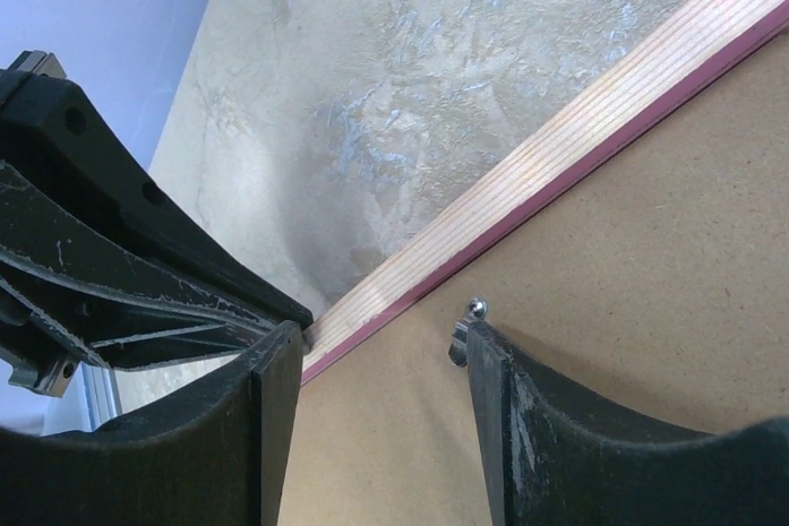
**If the gripper were to line up with the wood strip seen at (714, 31), would it shift left or right?**
right

**Moving forward 0.64 in along where it's aimed, does the hand stay short of the wood strip seen at (714, 31)? Yes or no?**
yes

